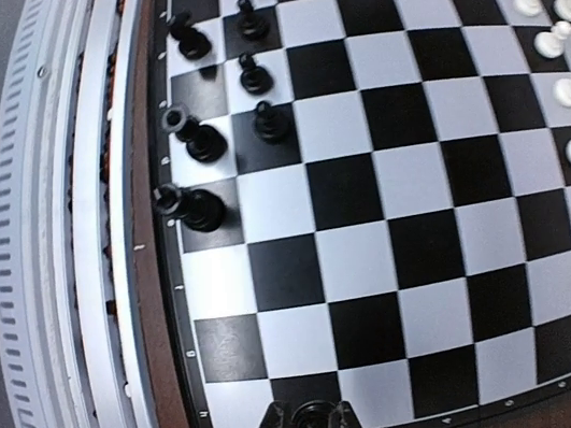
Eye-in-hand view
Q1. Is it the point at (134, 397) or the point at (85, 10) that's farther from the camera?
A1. point at (85, 10)

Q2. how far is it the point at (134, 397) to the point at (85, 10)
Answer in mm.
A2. 272

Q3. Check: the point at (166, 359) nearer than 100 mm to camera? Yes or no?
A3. No.

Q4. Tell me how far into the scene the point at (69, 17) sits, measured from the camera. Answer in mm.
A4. 219

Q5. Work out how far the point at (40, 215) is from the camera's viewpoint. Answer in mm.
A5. 201

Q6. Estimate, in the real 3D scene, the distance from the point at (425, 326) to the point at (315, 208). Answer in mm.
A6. 72

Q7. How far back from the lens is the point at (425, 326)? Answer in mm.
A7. 148

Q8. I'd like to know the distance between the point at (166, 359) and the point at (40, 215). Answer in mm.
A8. 124

